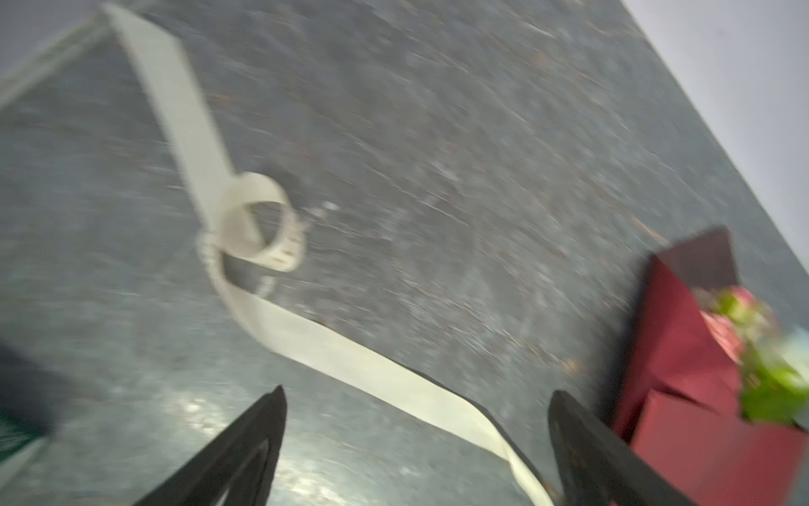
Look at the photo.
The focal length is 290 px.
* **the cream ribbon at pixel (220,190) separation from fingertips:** 17.9 cm
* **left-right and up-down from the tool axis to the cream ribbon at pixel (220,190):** left 12.3 cm and up 3.5 cm
